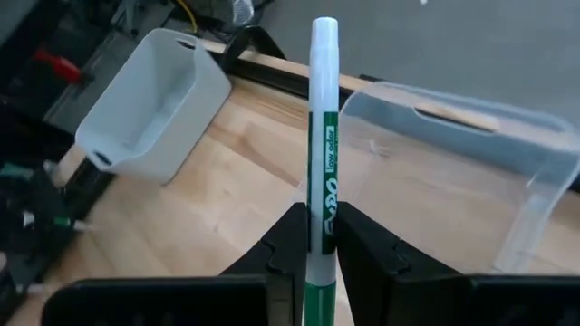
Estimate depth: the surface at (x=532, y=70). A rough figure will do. Depth: 1074 mm.
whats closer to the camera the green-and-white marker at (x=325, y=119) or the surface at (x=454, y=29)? That would be the green-and-white marker at (x=325, y=119).
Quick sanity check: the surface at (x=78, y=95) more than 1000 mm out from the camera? Yes.
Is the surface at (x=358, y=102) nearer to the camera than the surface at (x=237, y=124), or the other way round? The surface at (x=358, y=102), by the look of it.
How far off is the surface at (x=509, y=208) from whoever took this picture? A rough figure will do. Roughly 215 mm from the viewpoint.
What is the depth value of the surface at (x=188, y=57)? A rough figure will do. 436 mm.
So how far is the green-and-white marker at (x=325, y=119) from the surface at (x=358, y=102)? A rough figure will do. Roughly 130 mm.
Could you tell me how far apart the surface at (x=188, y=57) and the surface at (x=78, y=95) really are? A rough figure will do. Close to 2950 mm.
